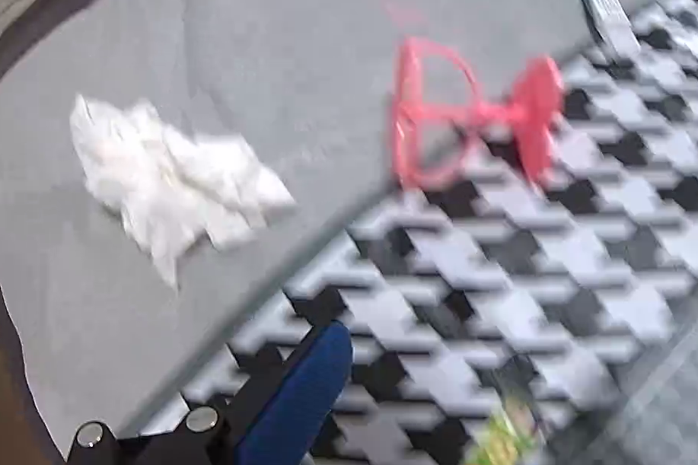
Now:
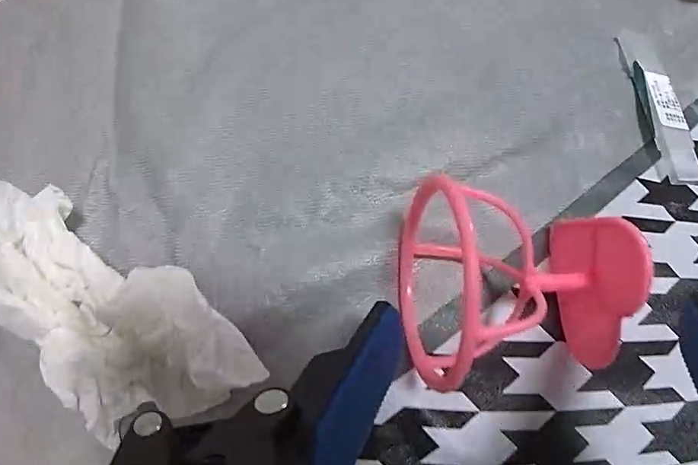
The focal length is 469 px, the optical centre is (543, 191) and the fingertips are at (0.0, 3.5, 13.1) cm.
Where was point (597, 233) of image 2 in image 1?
[532, 76]
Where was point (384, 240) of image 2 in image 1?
[385, 115]
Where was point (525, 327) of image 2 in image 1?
[490, 161]
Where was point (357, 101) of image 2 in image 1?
[361, 34]
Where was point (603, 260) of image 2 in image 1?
[538, 96]
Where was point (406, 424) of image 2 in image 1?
[393, 235]
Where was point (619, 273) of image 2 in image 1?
[546, 100]
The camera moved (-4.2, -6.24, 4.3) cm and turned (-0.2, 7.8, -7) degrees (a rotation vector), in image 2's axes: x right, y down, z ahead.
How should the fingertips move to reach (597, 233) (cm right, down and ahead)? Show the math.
Match in image 1: (532, 76)
Lens distortion: small
Corrected for the turn = (532, 76) rotated by (0.2, -7.8, 7) degrees = (482, 69)
Shift in y = 69 - 233 = -164 px
Pixels from centre = 69 - 191 = -122 px
Depth = (focal length * move down - pixels from centre * move ahead) / shift = (469 * (-6.24) - (-122) * 4.3) / (-164) = (-2926.56 - (-524.6)) / (-164) = -2401.96 / (-164) = 14.6 cm
Right of the camera = (x - centre x) * depth / focal length = (597 - 543) * 14.6 / 469 = 1.7 cm
Down from the camera = (y - centre y) * depth / focal length = (233 - 191) * 14.6 / 469 = 1.3 cm
From the fingertips = (right, down, depth) - fingertips = (1.7, 1.3, 14.6) - (0.0, 3.5, 13.1) = (1.7, -2.2, 1.5) cm
Between the fingers? no
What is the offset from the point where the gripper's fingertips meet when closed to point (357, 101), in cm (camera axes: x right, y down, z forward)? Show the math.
Match in image 1: (361, 34)
Lens distortion: too large to triangulate
Estimated depth ~ 16.2 cm
Right of the camera ~ -6.9 cm
Down from the camera ~ -3.3 cm
From the fingertips = (right, down, depth) - fingertips = (-6.9, -3.3, 16.2) - (0.0, 3.5, 13.1) = (-6.9, -6.8, 3.1) cm
Between the fingers? no
